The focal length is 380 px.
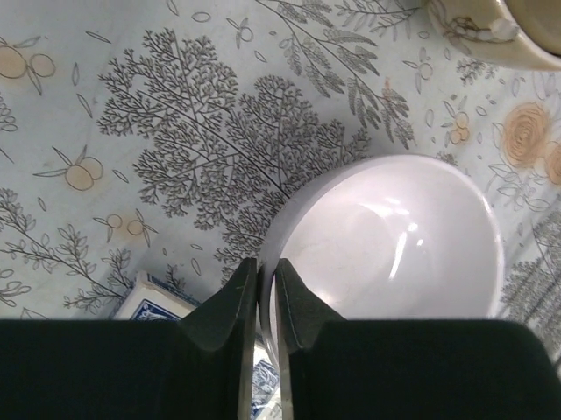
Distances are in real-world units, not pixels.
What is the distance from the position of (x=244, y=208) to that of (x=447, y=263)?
0.10 metres

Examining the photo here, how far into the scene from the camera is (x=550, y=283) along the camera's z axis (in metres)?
0.27

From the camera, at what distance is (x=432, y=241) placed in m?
0.18

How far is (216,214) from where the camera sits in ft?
0.57

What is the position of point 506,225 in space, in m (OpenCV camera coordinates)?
(0.143, 0.010, 0.240)

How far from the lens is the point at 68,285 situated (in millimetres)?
158

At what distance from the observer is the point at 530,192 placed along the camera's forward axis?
242 millimetres

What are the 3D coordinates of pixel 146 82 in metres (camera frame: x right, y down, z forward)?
(-0.055, -0.052, 0.154)

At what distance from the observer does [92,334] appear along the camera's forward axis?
3.3 centimetres

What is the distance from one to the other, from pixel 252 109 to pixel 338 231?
0.226ft

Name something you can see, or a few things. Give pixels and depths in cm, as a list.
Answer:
- white bowl (391,236): 18.6 cm
- floral worktop (75,105): 14.7 cm

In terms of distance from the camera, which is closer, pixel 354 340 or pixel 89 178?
pixel 354 340

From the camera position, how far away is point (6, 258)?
148mm

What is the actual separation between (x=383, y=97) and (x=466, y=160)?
6.8cm

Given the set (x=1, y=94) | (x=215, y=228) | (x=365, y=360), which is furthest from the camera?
(x=215, y=228)

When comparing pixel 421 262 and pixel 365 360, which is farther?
pixel 421 262

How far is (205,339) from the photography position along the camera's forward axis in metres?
0.07

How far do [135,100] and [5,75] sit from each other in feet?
0.15
